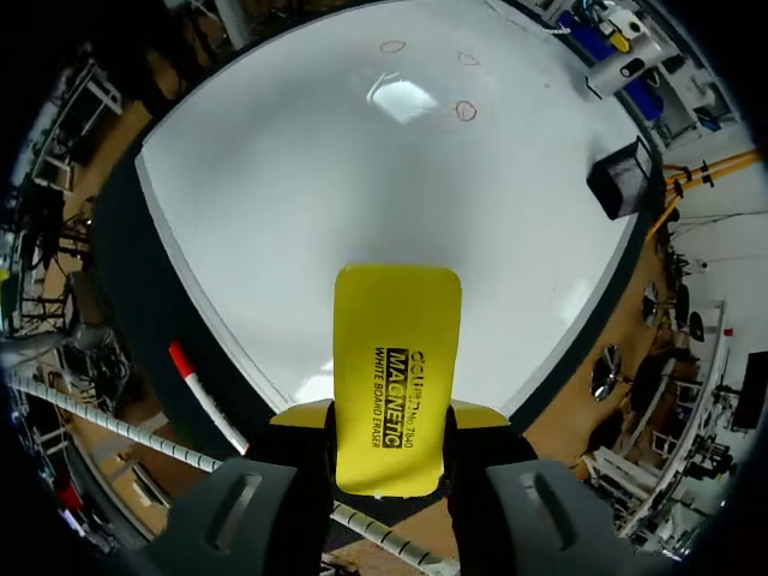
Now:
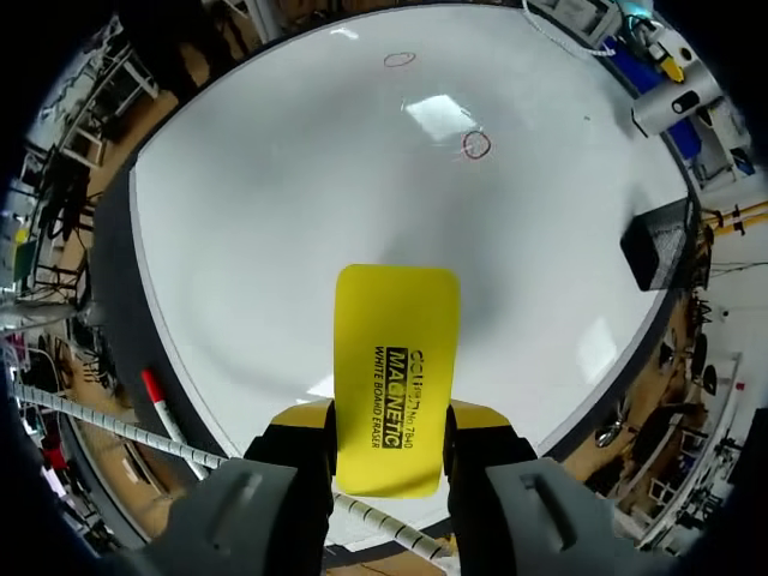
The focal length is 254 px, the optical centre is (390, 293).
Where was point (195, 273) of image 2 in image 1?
[234, 228]
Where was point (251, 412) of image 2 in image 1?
[304, 349]
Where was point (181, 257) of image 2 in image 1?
[216, 218]
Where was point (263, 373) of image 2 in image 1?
[316, 305]
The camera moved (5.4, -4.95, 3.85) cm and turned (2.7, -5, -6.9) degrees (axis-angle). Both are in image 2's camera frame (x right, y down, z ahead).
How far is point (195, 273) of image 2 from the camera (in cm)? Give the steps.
In image 1: (234, 228)
Lens distortion: too large to triangulate
Estimated depth ≈ 17.7 cm
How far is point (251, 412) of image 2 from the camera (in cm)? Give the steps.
In image 1: (304, 349)
Lens distortion: too large to triangulate
Estimated depth ≈ 17.1 cm
